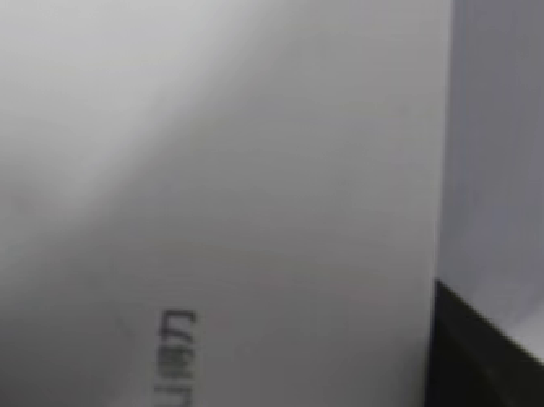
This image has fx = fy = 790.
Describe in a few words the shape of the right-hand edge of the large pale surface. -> Nearly straight, slightly slanted
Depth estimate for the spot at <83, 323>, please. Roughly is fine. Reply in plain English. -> Along the camera's viewing axis, the spot at <83, 323> is 4 inches out.
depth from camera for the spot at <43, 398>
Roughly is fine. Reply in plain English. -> Seen from the camera, the spot at <43, 398> lies at a depth of 4 inches.
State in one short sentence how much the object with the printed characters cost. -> I can't tell its price from the photo.
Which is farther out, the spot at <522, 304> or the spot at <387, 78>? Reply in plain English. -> As for the spot at <522, 304> and the spot at <387, 78>, the farther away is the spot at <522, 304>.
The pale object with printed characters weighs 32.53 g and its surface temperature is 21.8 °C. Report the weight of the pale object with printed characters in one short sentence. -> The pale object weighs 32.53 g.
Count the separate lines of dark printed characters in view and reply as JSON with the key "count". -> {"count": 1}
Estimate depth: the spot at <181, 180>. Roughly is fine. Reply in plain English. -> The camera sees the spot at <181, 180> at a depth of 4 inches.
